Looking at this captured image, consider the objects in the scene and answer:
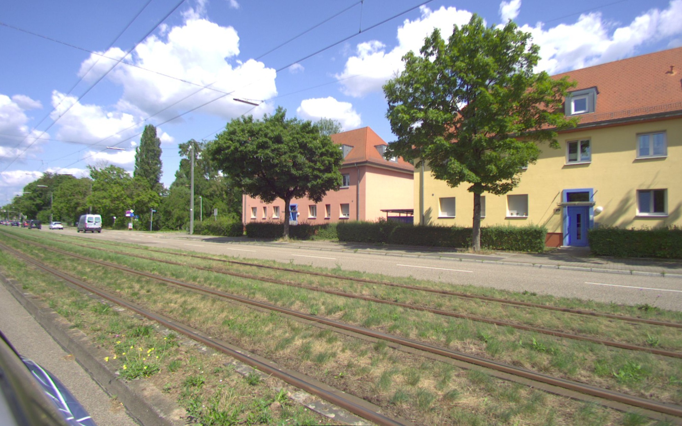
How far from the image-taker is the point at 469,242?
19.8m

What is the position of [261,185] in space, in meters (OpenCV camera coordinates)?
(-5.62, -1.90, 26.76)

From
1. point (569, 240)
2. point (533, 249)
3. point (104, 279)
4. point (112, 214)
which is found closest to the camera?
point (104, 279)

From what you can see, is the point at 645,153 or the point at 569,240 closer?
the point at 645,153

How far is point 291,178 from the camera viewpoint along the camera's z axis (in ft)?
86.1

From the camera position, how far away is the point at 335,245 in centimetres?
2409

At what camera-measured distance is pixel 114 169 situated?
68.5m

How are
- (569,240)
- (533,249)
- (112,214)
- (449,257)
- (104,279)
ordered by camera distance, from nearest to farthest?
(104,279) → (449,257) → (533,249) → (569,240) → (112,214)

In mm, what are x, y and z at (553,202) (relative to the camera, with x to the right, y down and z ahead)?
(12521, -512, 20361)

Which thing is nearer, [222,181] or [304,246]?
[304,246]

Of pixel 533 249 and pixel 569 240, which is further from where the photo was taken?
pixel 569 240

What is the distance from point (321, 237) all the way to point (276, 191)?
496cm

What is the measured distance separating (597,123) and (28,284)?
24110mm

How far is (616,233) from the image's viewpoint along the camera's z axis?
50.2 feet

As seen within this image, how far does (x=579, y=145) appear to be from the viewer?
1993 centimetres

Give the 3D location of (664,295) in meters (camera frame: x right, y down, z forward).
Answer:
(6.93, 1.72, 7.47)

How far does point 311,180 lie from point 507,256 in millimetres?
13952

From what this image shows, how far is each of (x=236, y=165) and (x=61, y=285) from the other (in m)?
19.0

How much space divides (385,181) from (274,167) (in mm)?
13508

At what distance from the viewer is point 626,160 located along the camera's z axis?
18266 mm

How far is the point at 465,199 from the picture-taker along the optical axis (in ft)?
77.9

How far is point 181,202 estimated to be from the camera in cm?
6275

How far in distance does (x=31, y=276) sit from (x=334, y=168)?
19334mm
